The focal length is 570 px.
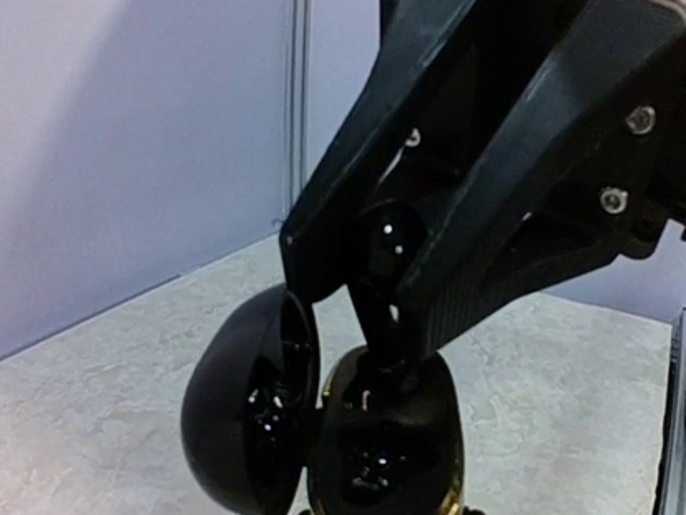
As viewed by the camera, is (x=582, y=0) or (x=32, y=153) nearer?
(x=582, y=0)

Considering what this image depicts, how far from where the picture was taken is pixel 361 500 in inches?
3.11

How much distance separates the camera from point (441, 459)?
8.3cm

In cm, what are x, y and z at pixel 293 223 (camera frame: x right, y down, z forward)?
(-0.8, -0.5, 8.9)

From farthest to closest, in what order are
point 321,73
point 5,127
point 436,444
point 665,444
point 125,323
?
point 321,73 → point 125,323 → point 5,127 → point 665,444 → point 436,444

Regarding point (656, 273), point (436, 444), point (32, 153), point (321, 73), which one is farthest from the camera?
point (321, 73)

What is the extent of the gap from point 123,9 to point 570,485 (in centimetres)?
76.8

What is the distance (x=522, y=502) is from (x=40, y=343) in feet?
1.938

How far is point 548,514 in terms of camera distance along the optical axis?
0.424 metres

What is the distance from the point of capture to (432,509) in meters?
0.077

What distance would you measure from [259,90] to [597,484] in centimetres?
80.5

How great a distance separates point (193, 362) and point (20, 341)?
0.249 m

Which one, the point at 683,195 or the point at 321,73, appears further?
the point at 321,73

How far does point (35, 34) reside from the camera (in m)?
0.576

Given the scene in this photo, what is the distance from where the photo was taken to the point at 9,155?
59.0 cm

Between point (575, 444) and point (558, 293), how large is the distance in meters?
0.410

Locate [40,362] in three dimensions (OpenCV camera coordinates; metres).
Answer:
(-0.366, 0.127, 0.611)

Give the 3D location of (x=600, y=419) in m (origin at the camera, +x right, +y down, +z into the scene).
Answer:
(0.271, 0.174, 0.541)

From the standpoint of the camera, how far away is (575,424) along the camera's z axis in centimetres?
53.8

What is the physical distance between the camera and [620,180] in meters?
0.111

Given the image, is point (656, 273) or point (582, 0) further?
point (656, 273)

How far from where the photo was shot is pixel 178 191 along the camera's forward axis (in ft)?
2.794

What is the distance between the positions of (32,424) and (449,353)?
1.583 feet
